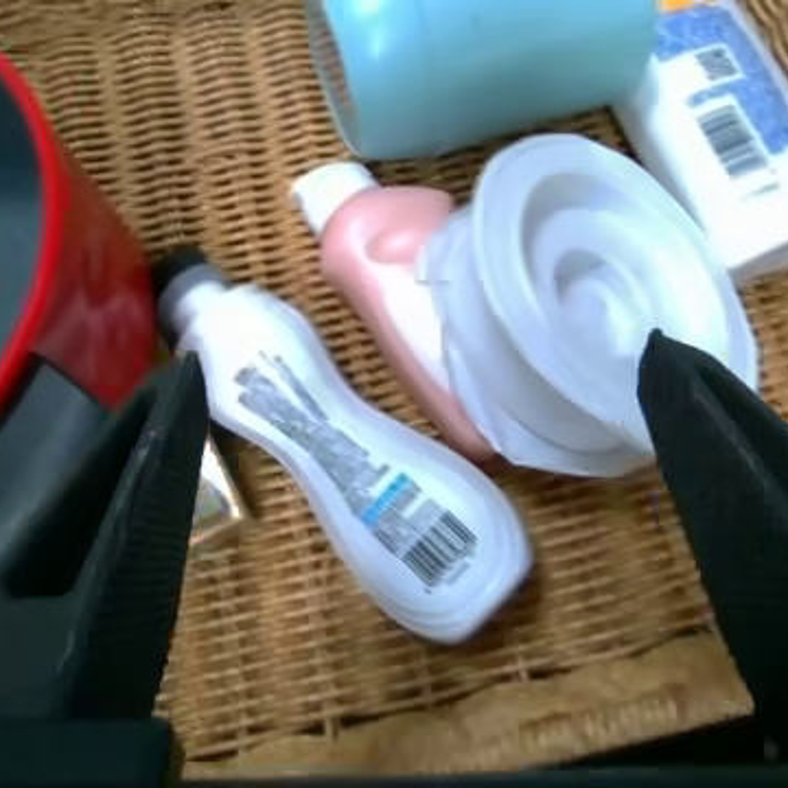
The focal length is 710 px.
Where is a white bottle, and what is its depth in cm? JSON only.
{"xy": [419, 517], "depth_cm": 20.0}
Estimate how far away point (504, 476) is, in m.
0.239
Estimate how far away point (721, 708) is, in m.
0.162
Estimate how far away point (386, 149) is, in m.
0.246
